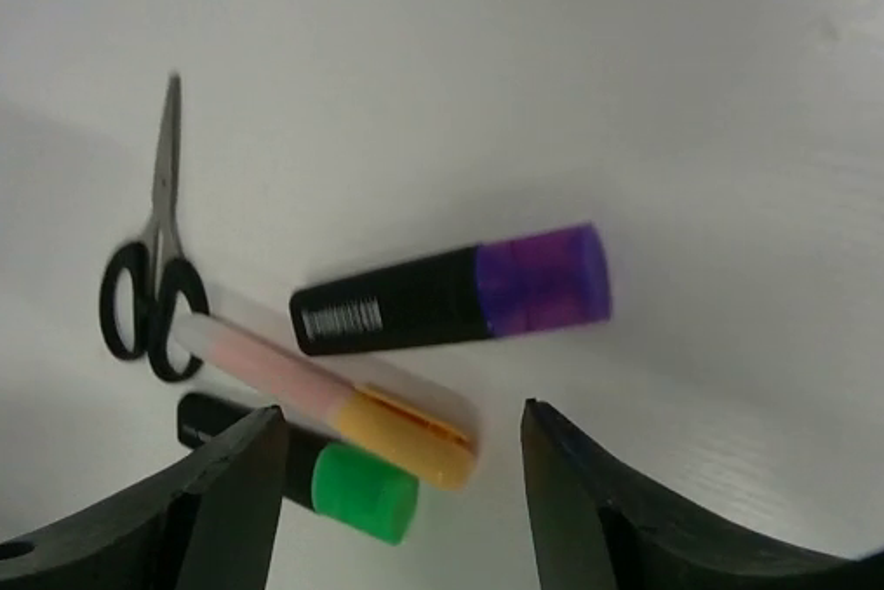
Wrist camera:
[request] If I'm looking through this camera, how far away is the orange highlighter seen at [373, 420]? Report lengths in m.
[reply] About 0.214 m from the camera.
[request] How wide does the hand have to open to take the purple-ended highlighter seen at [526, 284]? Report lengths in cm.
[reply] I'd put it at 2.5 cm.
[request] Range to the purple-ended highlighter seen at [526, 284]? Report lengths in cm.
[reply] It's about 18.0 cm away.
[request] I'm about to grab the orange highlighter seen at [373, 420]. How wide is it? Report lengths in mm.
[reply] I'd estimate 16 mm.
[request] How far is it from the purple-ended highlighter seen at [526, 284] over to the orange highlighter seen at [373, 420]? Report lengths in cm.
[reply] Close to 6.7 cm.
